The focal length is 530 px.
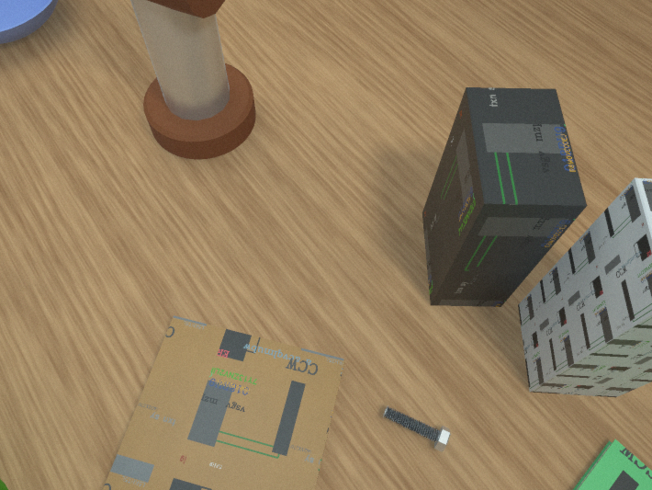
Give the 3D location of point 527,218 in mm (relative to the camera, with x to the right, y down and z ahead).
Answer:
(123, -16, 326)

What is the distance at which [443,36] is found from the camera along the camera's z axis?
0.61 metres

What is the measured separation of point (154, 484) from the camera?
14.67 inches

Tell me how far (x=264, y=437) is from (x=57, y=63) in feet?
1.53

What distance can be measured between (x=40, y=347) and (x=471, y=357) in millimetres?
352

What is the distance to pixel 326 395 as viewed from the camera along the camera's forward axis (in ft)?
1.33

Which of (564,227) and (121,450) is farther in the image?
(121,450)

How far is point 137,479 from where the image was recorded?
374mm

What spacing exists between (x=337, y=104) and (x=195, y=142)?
0.522ft

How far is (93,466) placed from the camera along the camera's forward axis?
388 mm

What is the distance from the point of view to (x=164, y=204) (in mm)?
495

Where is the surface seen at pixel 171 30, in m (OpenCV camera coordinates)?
(-0.121, -0.167, 0.408)

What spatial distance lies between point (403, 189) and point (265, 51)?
0.766ft

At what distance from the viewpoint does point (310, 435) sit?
0.39 metres

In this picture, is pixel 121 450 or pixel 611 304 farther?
pixel 121 450

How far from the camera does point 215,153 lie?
0.51 m

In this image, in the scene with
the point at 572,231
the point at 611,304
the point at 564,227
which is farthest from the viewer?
the point at 572,231
